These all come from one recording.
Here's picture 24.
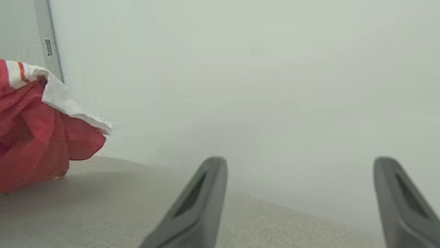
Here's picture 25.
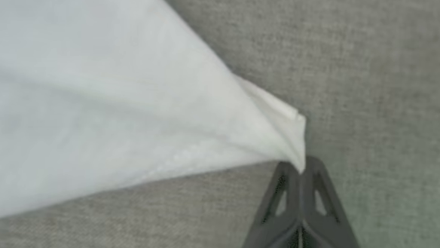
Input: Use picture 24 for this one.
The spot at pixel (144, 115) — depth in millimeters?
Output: It's about 817 millimeters away.
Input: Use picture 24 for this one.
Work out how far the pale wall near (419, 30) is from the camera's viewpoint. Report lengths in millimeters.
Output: 404 millimeters from the camera.
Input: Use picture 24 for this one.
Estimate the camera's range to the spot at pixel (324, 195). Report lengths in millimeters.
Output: Depth: 540 millimeters.
